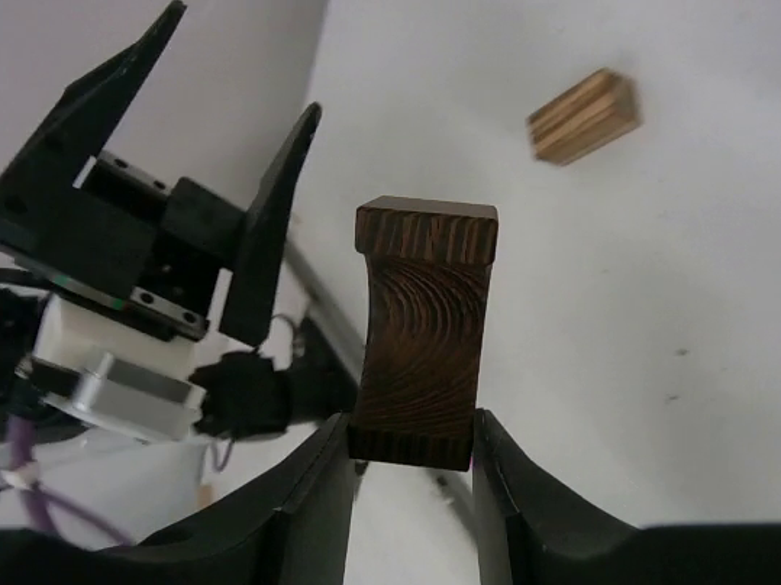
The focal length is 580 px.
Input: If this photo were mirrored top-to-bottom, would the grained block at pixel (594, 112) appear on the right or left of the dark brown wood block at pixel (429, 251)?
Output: Right
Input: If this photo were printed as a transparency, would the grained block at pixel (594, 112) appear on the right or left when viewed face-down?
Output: Left
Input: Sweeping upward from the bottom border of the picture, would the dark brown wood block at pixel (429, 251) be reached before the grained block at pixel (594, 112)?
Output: Yes
